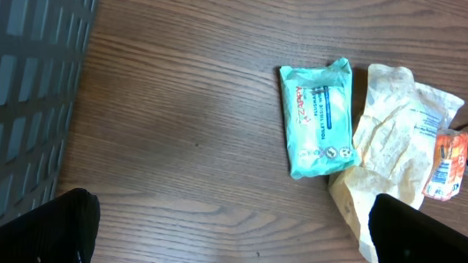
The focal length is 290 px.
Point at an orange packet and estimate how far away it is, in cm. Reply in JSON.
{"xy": [441, 189], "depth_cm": 31.2}
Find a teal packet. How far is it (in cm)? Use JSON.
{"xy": [315, 87], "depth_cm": 30.6}
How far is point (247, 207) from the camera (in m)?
0.336
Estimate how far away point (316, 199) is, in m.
0.345
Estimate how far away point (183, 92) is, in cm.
31.6
